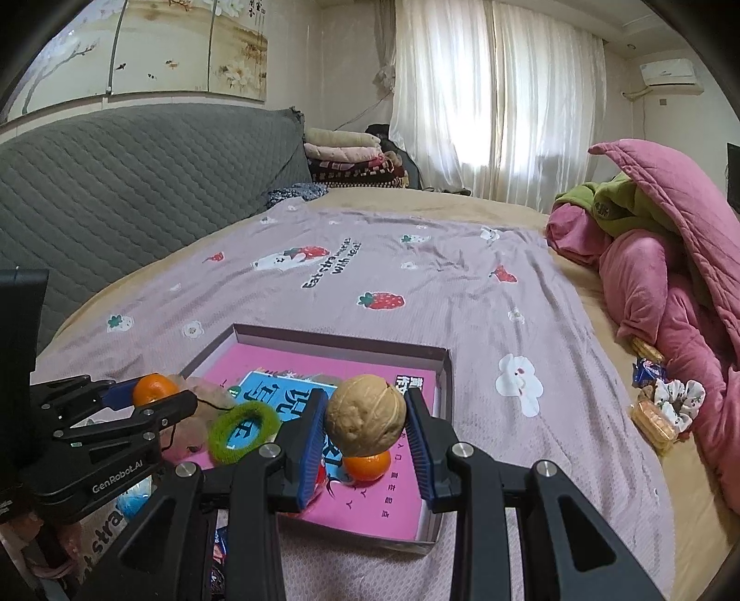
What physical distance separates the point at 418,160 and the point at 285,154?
141.1 cm

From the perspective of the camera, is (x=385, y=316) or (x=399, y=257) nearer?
(x=385, y=316)

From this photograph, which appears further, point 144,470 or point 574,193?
point 574,193

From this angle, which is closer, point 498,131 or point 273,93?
point 273,93

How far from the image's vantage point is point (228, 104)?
3.610 ft

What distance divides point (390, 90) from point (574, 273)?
2.531m

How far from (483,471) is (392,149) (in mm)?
2454

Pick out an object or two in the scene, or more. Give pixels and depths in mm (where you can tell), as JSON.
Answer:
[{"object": "green fuzzy ring", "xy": [241, 432]}, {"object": "grey headboard", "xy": [139, 180]}, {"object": "walnut", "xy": [366, 414], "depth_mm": 100}]

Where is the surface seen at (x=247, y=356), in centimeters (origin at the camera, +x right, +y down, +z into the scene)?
(-16.5, 4.6, 36.6)

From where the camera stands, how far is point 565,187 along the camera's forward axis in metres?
2.082

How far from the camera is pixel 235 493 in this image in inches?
2.16

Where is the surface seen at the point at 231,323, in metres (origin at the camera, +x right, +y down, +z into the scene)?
(-0.223, 0.000, 0.427)

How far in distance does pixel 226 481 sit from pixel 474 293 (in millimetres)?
504

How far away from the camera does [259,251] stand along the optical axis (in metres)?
0.672

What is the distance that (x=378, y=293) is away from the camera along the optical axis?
0.502m

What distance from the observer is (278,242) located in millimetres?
721

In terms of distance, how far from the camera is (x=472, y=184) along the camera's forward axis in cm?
233.4

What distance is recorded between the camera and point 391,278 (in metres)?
0.548
